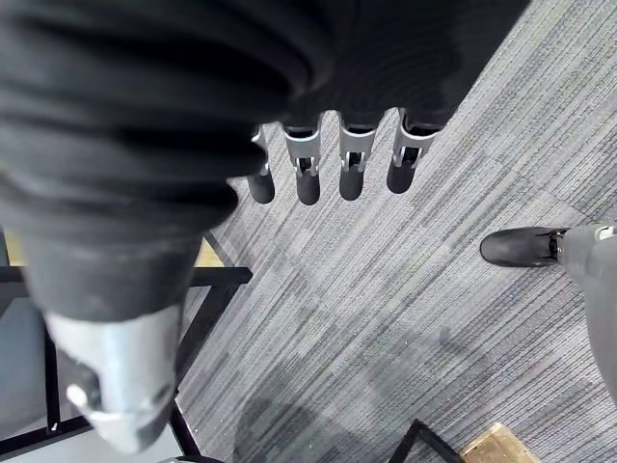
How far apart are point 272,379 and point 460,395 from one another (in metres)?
0.494

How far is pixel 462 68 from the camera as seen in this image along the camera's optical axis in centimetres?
7.0

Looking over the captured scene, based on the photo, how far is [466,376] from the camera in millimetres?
569

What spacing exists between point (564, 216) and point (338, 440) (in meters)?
0.676

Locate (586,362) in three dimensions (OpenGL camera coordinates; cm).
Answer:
(47.6, -19.9, -47.8)

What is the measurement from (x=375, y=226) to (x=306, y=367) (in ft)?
1.356

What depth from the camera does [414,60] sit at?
0.066 m

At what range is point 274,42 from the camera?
5.2 centimetres

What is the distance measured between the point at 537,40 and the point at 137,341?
755 millimetres

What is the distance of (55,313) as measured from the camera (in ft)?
0.198

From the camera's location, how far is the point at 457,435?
1.906 ft

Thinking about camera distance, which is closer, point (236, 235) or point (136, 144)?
point (136, 144)

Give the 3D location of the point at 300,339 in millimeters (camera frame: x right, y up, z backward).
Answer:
(-2, -260, -785)

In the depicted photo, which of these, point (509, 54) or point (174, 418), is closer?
point (509, 54)

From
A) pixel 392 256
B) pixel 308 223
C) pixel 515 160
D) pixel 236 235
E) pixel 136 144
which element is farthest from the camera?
pixel 236 235

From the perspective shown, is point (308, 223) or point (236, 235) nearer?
point (308, 223)

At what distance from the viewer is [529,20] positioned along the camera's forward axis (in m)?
0.524

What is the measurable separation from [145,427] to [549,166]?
0.659m

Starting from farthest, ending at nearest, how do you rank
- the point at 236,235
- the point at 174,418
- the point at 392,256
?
1. the point at 174,418
2. the point at 236,235
3. the point at 392,256

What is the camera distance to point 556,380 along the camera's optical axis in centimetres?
49.8

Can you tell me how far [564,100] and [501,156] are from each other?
0.125 metres

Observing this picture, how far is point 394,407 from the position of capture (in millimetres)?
640

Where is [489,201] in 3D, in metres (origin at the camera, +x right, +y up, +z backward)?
(0.354, 0.078, -0.548)
